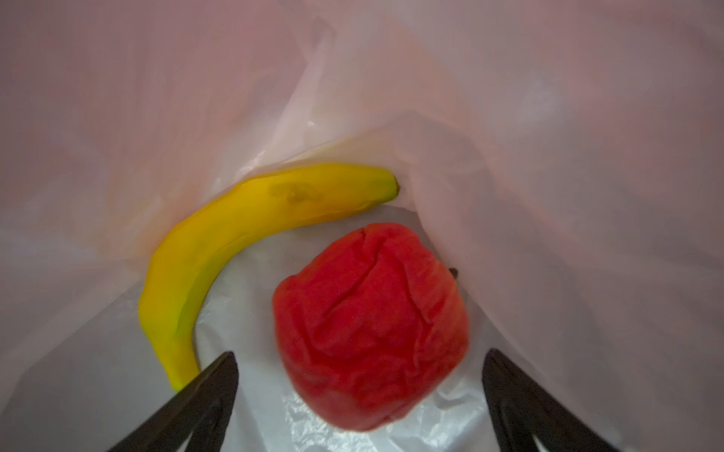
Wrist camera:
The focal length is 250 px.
distance gripper fingertips→the bag at (549, 156) in centimeters?
Answer: around 14.5 cm
Vertically, in the tool's frame, how far is it from the tool tip's line to the banana at (250, 235) in centimeters?
Answer: 1.7 cm up
left or right of the gripper, the banana at (250, 235)?
Answer: left
Teleop check — nudging the hand 9.4 cm forward, would it still be short of the banana at (250, 235)? Reply YES or NO.
Answer: NO
